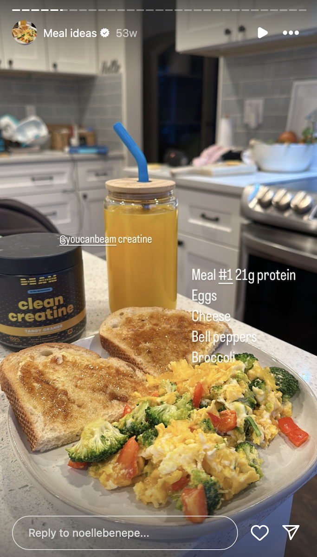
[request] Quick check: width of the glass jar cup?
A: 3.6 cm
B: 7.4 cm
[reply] B: 7.4 cm
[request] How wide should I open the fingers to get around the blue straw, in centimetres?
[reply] 1.0 cm.
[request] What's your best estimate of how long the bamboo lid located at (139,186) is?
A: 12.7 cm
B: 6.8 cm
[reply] B: 6.8 cm
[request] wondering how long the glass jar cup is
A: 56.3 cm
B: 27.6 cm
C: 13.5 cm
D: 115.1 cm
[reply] C: 13.5 cm
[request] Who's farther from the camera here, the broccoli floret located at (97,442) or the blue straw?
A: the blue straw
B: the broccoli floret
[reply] A: the blue straw
